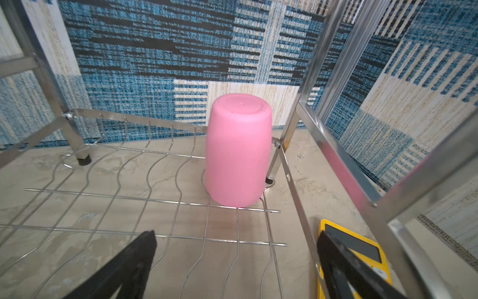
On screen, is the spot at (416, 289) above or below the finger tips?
below

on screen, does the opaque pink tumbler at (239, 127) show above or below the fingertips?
above

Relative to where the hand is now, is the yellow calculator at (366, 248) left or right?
right

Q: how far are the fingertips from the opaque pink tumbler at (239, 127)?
3.4 inches

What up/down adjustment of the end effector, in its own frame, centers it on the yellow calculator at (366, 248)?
5.2 inches down

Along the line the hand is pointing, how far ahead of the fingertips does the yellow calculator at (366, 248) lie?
3.3 inches

